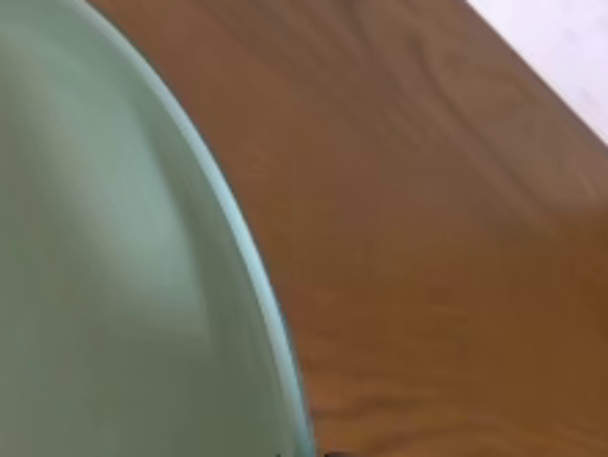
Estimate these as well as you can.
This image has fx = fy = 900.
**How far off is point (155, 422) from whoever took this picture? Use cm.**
12.0

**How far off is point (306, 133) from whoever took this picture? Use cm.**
50.2

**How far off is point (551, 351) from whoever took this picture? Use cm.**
67.2

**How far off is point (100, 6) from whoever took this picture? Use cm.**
40.3

